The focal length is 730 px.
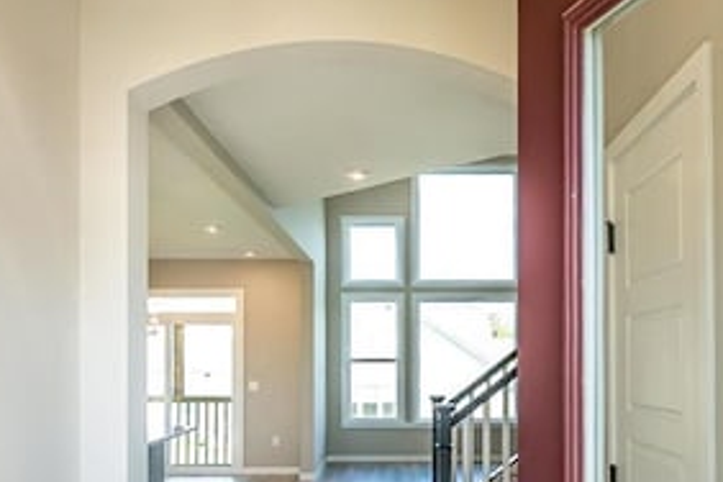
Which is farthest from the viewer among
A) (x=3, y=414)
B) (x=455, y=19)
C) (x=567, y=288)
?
(x=455, y=19)

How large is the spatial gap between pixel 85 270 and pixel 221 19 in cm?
93

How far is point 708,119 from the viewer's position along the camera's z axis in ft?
5.63

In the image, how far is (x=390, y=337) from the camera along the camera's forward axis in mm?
9724

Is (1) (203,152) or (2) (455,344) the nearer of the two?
(1) (203,152)

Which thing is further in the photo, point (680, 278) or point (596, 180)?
point (680, 278)

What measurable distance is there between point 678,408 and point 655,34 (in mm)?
855

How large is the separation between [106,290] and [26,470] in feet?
2.05

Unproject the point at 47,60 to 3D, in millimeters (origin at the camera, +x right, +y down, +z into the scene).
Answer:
(-917, -513, 2240)

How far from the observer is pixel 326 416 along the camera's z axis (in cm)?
946

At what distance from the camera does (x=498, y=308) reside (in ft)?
31.5

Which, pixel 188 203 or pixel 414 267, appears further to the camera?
pixel 414 267

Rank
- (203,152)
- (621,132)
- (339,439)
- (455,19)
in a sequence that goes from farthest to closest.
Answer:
1. (339,439)
2. (203,152)
3. (455,19)
4. (621,132)

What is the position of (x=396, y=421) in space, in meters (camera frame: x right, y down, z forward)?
(0.47, 2.44, 9.51)

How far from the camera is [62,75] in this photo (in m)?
2.34

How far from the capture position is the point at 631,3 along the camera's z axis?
126cm

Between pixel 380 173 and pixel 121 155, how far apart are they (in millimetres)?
3639

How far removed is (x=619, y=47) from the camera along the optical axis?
140cm

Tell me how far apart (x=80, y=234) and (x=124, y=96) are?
471 mm

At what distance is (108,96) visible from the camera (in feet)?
8.06

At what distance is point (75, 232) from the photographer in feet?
7.74

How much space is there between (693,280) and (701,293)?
4 cm

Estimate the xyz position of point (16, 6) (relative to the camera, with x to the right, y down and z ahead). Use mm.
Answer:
(-921, -612, 2069)
